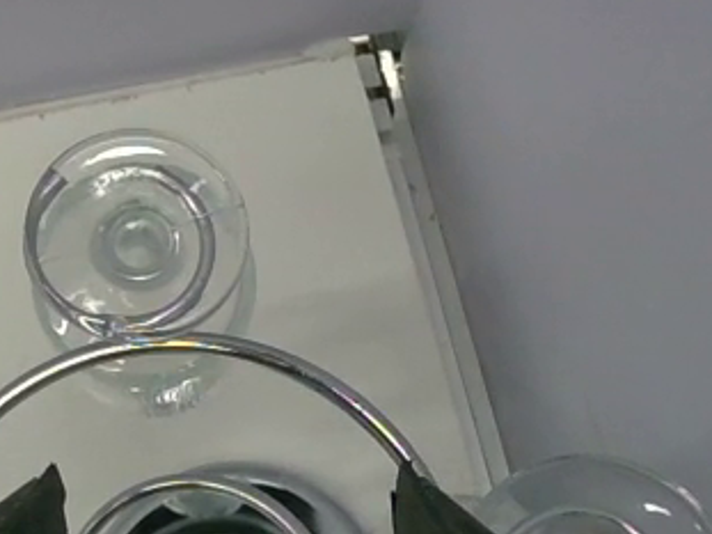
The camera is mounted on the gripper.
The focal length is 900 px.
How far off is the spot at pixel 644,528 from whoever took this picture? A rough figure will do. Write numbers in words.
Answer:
Twenty-one centimetres
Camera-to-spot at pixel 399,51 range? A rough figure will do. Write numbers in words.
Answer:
Fifty-five centimetres
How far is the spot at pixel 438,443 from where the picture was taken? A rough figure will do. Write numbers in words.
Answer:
Forty-six centimetres
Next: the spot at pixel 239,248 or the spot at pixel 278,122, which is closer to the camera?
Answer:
The spot at pixel 239,248
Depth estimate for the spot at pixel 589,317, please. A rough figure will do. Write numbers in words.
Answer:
Thirty-eight centimetres
